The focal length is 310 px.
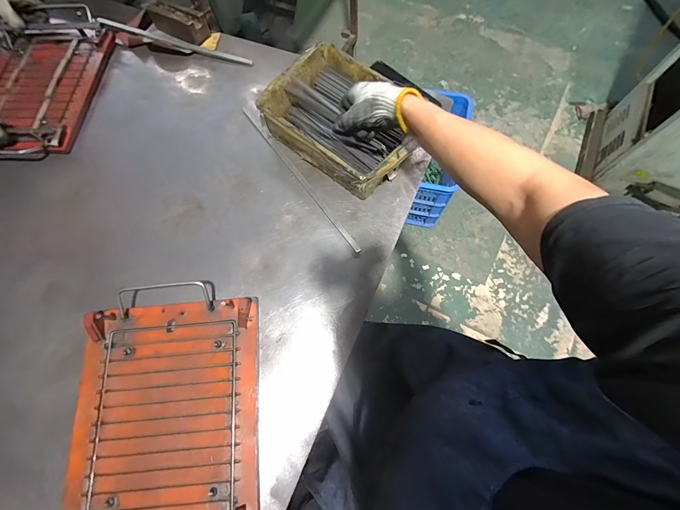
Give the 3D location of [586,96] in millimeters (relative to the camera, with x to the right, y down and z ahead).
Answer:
(1116, -717, 1395)

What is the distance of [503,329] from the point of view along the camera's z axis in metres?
1.110

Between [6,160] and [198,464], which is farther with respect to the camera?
[6,160]

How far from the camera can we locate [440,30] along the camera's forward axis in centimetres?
157.6

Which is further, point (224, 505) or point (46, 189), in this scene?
point (46, 189)

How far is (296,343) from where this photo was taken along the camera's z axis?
0.460m

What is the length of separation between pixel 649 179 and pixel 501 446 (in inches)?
51.08

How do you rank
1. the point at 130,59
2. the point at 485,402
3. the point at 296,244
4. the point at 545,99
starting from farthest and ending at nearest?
the point at 545,99 → the point at 130,59 → the point at 296,244 → the point at 485,402

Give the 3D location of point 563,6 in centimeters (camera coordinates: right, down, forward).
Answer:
(113.6, -126.2, 156.5)

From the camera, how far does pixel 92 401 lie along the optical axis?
0.427m

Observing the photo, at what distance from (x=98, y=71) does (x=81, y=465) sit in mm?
711

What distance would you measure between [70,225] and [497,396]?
0.665 m

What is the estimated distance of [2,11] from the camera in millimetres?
626

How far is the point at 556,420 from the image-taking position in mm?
197

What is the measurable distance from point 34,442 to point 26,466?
28 millimetres

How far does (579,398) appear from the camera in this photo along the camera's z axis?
18.7cm

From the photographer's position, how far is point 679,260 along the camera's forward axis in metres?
0.174

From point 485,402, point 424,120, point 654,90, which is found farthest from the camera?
point 654,90

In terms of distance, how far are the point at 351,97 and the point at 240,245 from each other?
0.288 m

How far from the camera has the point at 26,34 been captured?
2.180 ft

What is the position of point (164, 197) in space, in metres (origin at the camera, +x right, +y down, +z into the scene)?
(-0.308, -0.101, 0.542)

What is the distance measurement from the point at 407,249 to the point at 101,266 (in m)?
0.974

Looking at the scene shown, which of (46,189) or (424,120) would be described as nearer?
(424,120)
